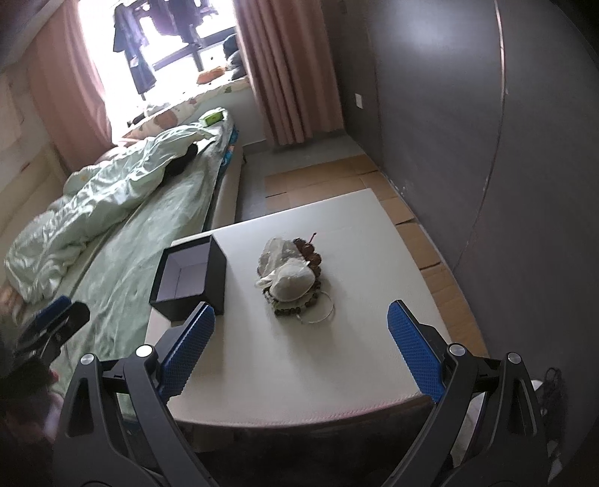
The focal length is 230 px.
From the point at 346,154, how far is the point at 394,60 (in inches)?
32.99

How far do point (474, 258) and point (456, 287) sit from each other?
0.158 m

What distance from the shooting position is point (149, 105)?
1.627m

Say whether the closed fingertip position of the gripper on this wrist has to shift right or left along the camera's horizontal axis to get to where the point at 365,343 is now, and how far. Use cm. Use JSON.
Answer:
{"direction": "right", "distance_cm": 7.4}

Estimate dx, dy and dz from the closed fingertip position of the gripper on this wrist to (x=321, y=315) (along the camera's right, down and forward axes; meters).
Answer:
(0.026, 0.059, 0.153)

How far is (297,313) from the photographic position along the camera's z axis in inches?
11.41

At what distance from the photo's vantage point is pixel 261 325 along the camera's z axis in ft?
0.948

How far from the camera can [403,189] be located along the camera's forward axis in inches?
39.96

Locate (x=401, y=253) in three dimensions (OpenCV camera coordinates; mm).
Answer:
(147, 20, 312)

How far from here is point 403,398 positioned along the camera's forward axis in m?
0.182

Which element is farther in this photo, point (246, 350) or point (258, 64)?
point (258, 64)

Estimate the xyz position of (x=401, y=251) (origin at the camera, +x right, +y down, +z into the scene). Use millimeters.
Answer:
(149, 16, 315)

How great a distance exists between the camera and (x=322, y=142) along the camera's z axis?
5.480 ft

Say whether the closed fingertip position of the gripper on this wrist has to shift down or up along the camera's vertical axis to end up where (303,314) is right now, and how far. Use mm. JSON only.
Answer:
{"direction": "down", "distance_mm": 59}

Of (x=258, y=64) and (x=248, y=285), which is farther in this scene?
(x=258, y=64)

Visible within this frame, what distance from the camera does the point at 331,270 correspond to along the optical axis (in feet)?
1.070

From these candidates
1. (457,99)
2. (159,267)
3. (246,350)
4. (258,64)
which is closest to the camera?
(246,350)

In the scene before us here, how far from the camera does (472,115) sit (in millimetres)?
402

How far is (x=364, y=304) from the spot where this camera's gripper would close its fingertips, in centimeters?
17.4

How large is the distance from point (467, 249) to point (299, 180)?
1010 mm

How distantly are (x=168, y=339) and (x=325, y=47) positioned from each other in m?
1.761

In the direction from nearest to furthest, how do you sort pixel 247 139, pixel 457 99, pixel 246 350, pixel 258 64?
pixel 246 350
pixel 457 99
pixel 258 64
pixel 247 139

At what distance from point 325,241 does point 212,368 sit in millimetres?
255

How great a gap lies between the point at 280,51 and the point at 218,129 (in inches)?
27.59

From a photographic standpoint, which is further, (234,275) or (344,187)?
(344,187)

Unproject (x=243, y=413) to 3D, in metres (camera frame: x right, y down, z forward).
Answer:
(-0.065, 0.201, 0.205)

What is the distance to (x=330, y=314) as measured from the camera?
28.0 centimetres
